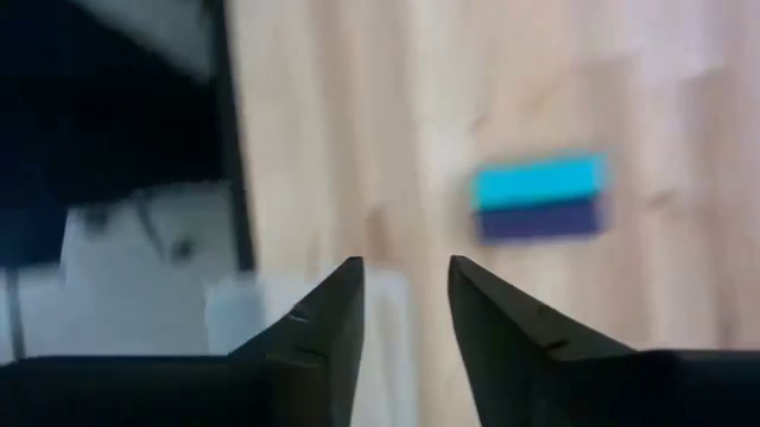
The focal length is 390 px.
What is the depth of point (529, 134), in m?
0.25
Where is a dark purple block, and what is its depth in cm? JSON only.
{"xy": [565, 218], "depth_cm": 23.7}
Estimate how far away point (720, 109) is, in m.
0.22
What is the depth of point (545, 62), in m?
0.25
